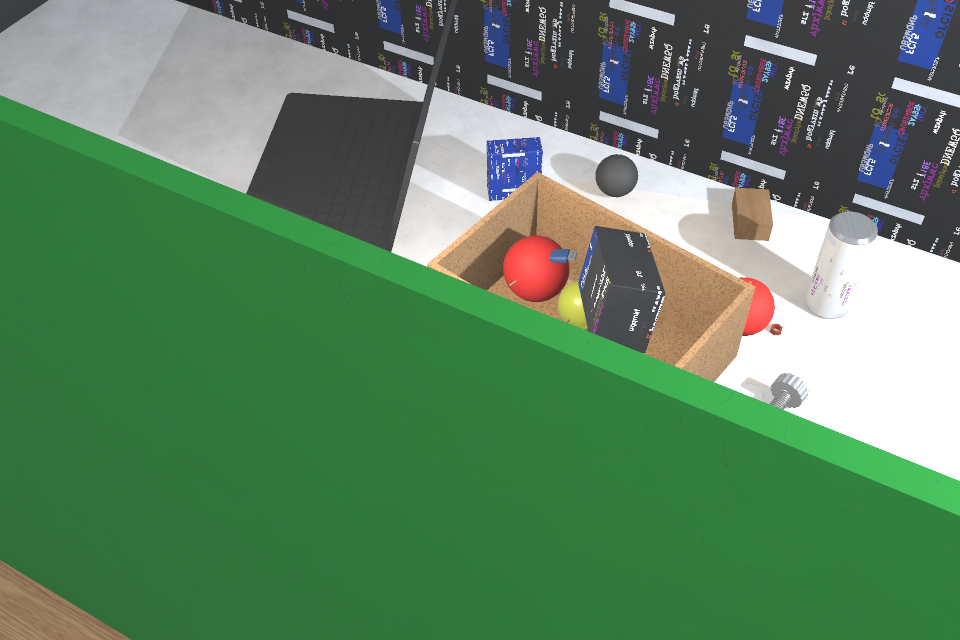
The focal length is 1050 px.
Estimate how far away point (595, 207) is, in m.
1.223
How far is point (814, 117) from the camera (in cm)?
161.6
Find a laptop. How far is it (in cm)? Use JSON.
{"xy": [346, 158], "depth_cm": 145.2}
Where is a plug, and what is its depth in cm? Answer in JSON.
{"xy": [562, 255], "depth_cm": 121.4}
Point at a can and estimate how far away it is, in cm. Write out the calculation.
Location: (840, 264)
Edge pixels: (818, 257), (862, 272)
Apparent span = √((862 − 818)² + (272 − 257)²) = 46 px
Real span ≈ 5.1 cm
Distance = focal length × real span ÷ apparent span = 1050 × 5.1 ÷ 46 = 116.4 cm
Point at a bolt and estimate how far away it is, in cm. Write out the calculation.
Location: (788, 391)
Edge pixels: (771, 390), (807, 392)
Apparent span = √((807 − 771)² + (392 − 390)²) = 36 px
Real span ≈ 3.9 cm
Distance = focal length × real span ÷ apparent span = 1050 × 3.9 ÷ 36 = 113.8 cm
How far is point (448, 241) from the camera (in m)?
1.361
